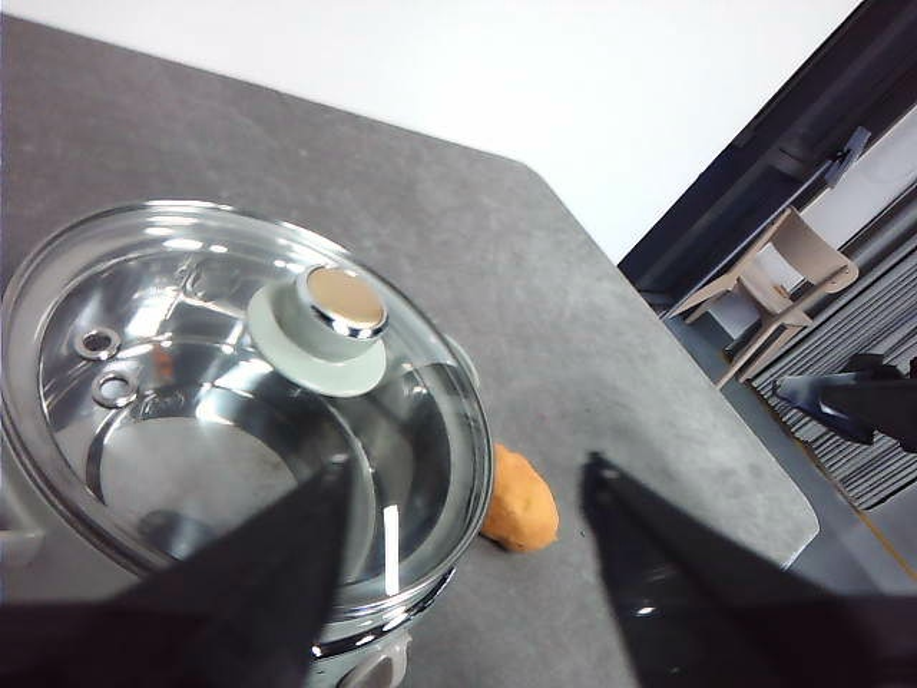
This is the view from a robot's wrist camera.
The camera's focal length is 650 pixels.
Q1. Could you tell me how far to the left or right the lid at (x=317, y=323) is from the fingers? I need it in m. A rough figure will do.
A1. Left 0.06 metres.

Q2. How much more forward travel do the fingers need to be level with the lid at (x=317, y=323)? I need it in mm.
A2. 148 millimetres.

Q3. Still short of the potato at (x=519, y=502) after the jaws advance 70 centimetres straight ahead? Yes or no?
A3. No.

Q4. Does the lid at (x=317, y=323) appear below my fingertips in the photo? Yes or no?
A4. No.

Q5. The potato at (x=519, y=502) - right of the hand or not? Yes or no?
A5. Yes.

